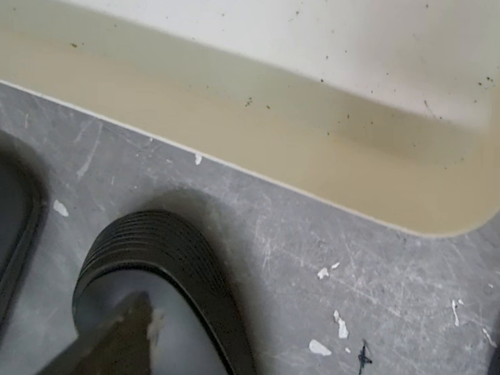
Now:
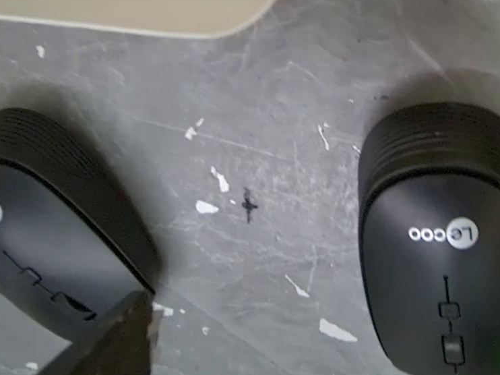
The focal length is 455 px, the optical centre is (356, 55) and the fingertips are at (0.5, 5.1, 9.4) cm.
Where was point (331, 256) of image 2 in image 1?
out of view
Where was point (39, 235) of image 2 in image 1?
[168, 348]
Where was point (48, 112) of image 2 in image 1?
[190, 218]
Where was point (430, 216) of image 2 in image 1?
out of view
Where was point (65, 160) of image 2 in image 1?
[205, 276]
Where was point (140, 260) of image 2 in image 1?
out of view
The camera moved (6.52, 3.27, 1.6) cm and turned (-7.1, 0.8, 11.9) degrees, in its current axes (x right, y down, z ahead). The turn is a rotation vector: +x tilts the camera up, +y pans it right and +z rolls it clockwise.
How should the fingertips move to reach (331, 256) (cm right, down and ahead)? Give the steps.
Same point in image 1: out of view, so can't triangulate
Depth ≈ 18.1 cm
Right of the camera ≈ -1.0 cm
Down from the camera ≈ 7.5 cm
From the fingertips = (right, down, depth) − fingertips = (-1.0, 7.5, 18.1) − (0.5, 5.1, 9.4) = (-1.5, 2.4, 8.7) cm
Between the fingers? no
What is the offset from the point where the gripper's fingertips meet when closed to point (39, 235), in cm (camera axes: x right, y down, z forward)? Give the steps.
Same point in image 1: (168, 348)
Lens distortion: small
Without the rotation = (168, 348) rotated by (7.1, -0.8, -11.9) degrees = (229, 305)
Shift in x = 229 − 39 = 190 px
Pixels from centre = 229 − 356 = -127 px
Depth = (focal length × move right − pixels from centre × move ahead) ÷ shift = (455 × 6.52 − (-127) × 1.6) ÷ 190 = (2966.6 − (-203.2)) ÷ 190 = 3169.8 ÷ 190 = 16.7 cm
Right of the camera ≈ -11.7 cm
Down from the camera ≈ 6.2 cm
From the fingertips = (right, down, depth) − fingertips = (-11.7, 6.2, 16.7) − (0.5, 5.1, 9.4) = (-12.2, 1.1, 7.3) cm
Between the fingers? no
